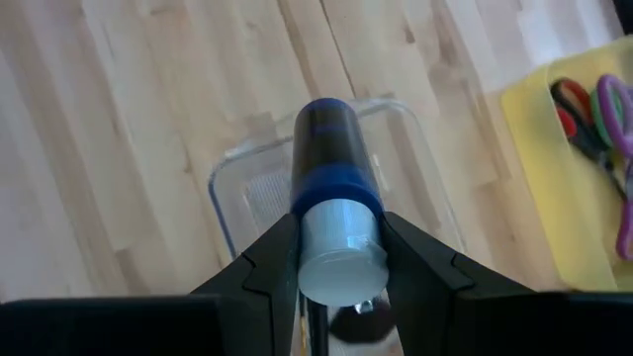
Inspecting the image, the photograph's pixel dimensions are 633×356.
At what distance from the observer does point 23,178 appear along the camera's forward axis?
285 mm

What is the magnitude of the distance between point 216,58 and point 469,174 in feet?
0.957

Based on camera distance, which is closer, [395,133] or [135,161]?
[135,161]

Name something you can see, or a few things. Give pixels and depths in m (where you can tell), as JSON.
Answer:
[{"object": "clear bin", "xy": [233, 178]}, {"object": "blue paint bottle", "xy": [331, 183], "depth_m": 0.104}]

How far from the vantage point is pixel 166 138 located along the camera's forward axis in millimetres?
306

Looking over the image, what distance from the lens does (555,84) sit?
1.172 feet

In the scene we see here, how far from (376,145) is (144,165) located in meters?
0.227

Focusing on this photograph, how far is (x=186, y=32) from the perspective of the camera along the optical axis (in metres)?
0.315

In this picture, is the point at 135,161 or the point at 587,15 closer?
the point at 135,161

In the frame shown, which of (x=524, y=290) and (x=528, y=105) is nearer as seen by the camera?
(x=524, y=290)

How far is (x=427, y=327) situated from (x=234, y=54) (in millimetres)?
309

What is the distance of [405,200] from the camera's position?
0.341m

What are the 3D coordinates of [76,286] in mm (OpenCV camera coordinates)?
(-214, 99, 287)

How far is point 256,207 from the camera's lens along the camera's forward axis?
1.035 ft

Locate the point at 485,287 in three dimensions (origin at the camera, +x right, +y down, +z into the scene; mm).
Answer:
(33, 22, 62)

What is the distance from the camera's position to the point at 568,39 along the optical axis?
0.384m

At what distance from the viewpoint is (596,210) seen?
373 millimetres

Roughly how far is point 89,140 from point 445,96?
36.0 cm
